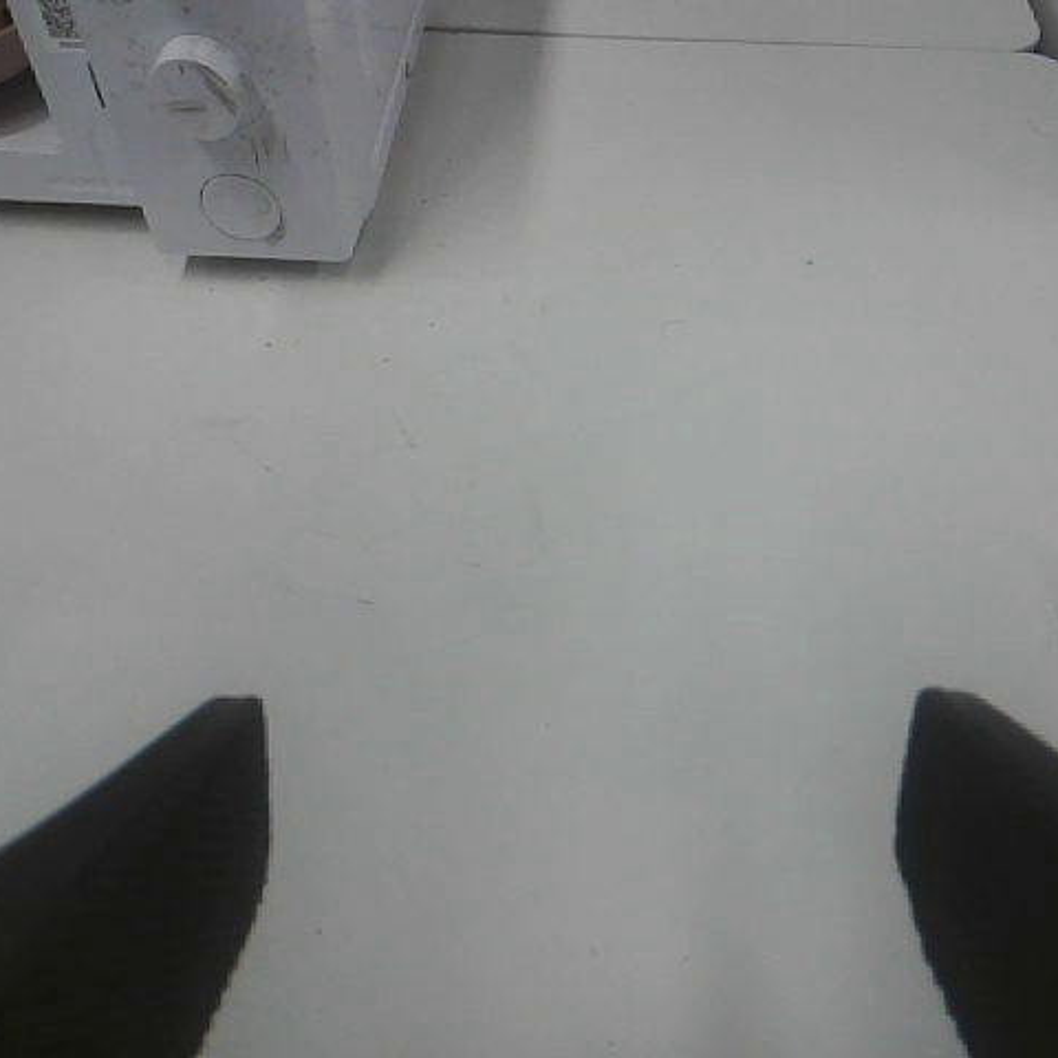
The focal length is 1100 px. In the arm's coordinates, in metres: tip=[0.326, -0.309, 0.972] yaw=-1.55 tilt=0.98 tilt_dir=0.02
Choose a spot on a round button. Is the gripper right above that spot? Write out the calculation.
Round button: pixel (241, 208)
Spot straight below the gripper: below the image
Offset right in the image ≈ -0.145 m
Offset up in the image ≈ 0.347 m
Image right, in the arm's axes = (cos(yaw), sin(yaw)) = (cos(-1.55), sin(-1.55)) = (0.021, -1.000)
Image up, in the arm's axes = (-sin(yaw), cos(yaw)) = (1.000, 0.021)
Move = offset right × image right + offset up × image up = -0.145 × (0.021, -1.000) + 0.347 × (1.000, 0.021) = (0.344, 0.152) m
New position = tip + move = (0.326, -0.309) + (0.344, 0.152) = (0.670, -0.157) m
Distance to move = √(0.344² + 0.152²) = 0.376 m
Lined up (within 0.02 m)? 0.376 ≥ 0.02, so no
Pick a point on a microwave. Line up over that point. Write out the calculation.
Microwave: pixel (236, 120)
Spot straight below the gripper: below the image
Offset right in the image ≈ -0.132 m
Offset up in the image ≈ 0.335 m
Image right, in the arm's axes = (cos(yaw), sin(yaw)) = (cos(-1.55), sin(-1.55)) = (0.021, -1.000)
Image up, in the arm's axes = (-sin(yaw), cos(yaw)) = (1.000, 0.021)
Move = offset right × image right + offset up × image up = -0.132 × (0.021, -1.000) + 0.335 × (1.000, 0.021) = (0.332, 0.139) m
New position = tip + move = (0.326, -0.309) + (0.332, 0.139) = (0.658, -0.170) m
Distance to move = √(0.332² + 0.139²) = 0.360 m
Lined up already (within 0.02 m)? 0.360 ≥ 0.02, so no
